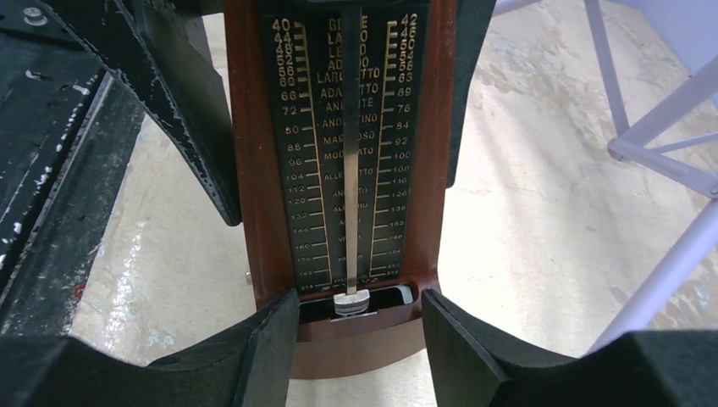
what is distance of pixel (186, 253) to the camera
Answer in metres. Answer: 0.221 metres
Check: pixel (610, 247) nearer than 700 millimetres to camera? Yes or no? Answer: yes
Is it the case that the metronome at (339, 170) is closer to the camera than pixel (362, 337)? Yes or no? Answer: yes
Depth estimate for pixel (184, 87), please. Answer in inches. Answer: 3.9 inches
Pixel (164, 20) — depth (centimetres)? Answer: 9.6 centimetres
